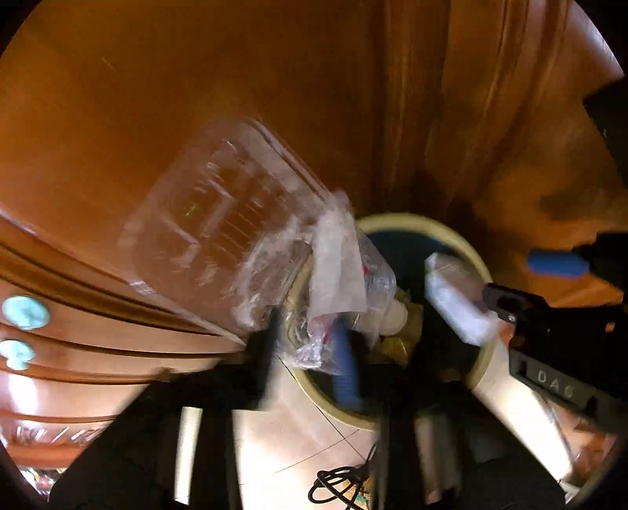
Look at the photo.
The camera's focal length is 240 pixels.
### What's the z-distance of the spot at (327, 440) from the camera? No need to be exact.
15 inches

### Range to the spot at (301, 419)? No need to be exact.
16 inches

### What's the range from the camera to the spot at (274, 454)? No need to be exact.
15 inches

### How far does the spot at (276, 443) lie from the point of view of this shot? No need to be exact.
15 inches

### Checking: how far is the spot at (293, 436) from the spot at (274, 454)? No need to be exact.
3 inches

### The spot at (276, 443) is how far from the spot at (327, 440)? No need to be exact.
4 inches

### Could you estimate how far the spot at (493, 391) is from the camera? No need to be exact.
12 inches

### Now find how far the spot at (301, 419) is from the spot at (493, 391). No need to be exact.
16 inches

